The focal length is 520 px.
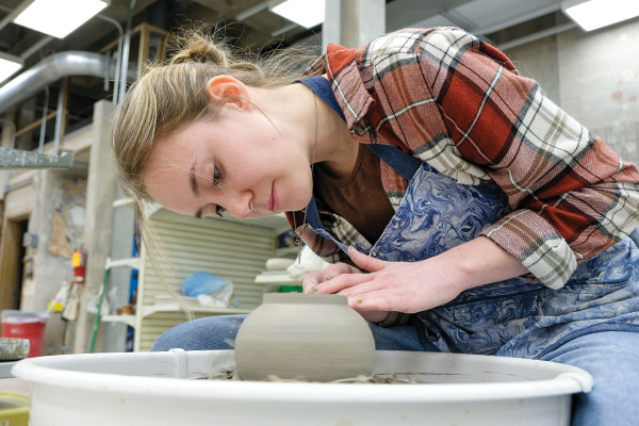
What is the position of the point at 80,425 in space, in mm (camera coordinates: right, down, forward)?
(-187, 167, 404)

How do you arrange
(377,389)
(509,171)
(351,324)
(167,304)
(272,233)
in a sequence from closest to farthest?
(377,389) < (351,324) < (509,171) < (167,304) < (272,233)

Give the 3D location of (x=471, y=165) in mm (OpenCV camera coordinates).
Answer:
(227, -71, 771)

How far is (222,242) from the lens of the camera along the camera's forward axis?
2826 millimetres

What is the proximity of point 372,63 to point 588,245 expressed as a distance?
16.0 inches

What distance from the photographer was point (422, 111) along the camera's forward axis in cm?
75

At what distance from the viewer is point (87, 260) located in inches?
146

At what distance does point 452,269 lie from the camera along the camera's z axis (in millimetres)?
657

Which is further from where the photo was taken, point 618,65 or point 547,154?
point 618,65

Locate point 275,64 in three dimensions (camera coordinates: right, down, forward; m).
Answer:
(-0.09, -0.29, 1.02)

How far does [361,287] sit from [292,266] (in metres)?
1.52

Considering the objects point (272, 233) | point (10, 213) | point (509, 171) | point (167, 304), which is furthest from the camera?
point (10, 213)

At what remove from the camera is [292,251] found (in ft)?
9.39

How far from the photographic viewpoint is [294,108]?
2.85 ft

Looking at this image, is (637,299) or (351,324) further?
(637,299)

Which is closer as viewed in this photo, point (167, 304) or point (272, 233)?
point (167, 304)

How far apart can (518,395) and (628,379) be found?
0.22m

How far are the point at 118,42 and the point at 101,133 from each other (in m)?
0.73

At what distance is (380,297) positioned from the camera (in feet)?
2.02

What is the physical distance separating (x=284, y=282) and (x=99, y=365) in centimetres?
171

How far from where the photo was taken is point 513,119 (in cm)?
71

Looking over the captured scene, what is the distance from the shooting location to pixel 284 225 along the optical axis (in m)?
2.83

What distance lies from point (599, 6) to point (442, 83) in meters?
2.37
